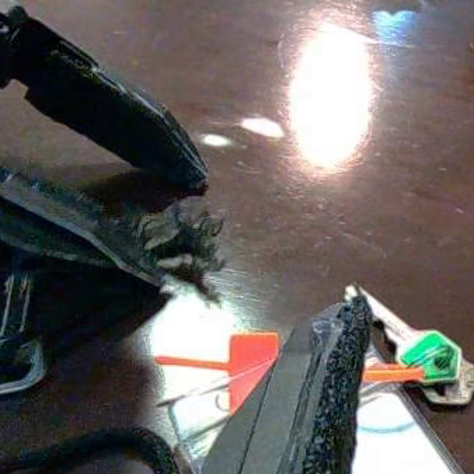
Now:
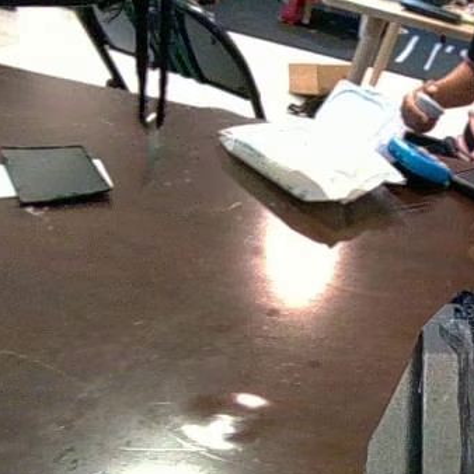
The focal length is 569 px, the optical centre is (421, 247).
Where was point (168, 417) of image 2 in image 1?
hidden
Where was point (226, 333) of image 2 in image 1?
[216, 53]
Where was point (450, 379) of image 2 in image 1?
moved
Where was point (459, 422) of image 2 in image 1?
moved
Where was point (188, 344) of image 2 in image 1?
[173, 57]
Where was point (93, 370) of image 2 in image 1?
hidden
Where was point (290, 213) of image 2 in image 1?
out of view
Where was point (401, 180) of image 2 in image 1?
out of view
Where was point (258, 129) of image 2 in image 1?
out of view
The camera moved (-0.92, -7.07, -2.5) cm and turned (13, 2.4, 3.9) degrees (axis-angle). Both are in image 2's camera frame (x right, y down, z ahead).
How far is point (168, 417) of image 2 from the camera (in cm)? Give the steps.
In image 1: hidden, so can't triangulate
Estimated depth ≈ 25.7 cm
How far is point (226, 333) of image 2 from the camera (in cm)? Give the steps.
In image 1: (216, 53)
Lens distortion: small
Without the rotation = (216, 53) rotated by (-13, -2.4, -3.9) degrees = (191, 201)
Shift in y = 201 - 333 = -132 px
Pixels from centre = 201 - 247 = -46 px
Depth = (focal length · move down - pixels from centre · move ahead) / shift = (569 · (-7.07) - (-46) · (-2.5)) / (-132) = (-4022.83 - 115) / (-132) = -4137.83 / (-132) = 31.3 cm
